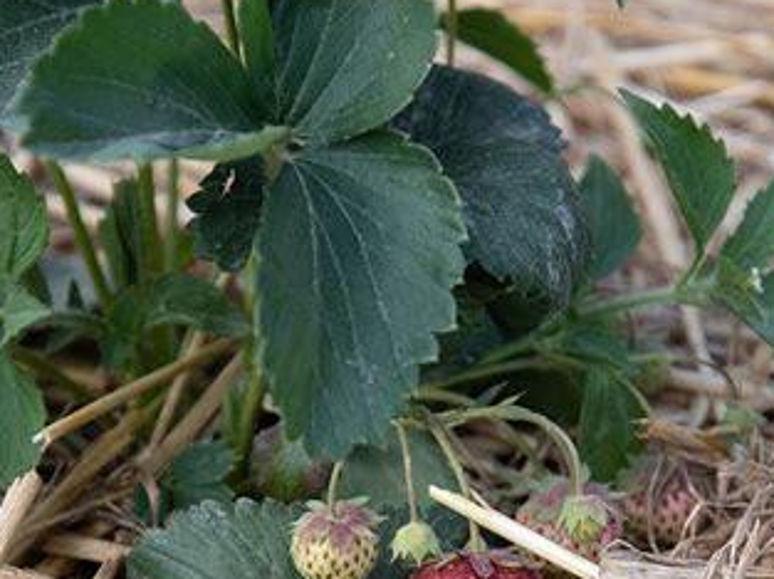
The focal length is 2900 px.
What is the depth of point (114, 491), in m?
0.692
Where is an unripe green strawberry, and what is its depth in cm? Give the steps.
Location: (572, 523)
Edges: (523, 506), (616, 535)
Apparent size = √((616 − 523)² + (535 − 506)²) = 97 px
Physical size ≈ 2.2 cm
Depth = focal length × physical size ÷ apparent size = 2900 × 2.2 ÷ 97 = 65.8 cm
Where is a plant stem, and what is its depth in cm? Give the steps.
Location: (80, 236)
Edges: (55, 164), (107, 310)
Apparent size = √((107 − 55)² + (310 − 164)²) = 155 px
Physical size ≈ 3.6 cm
Depth = focal length × physical size ÷ apparent size = 2900 × 3.6 ÷ 155 = 67.4 cm
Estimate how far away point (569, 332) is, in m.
0.672
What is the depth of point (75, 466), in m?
0.689
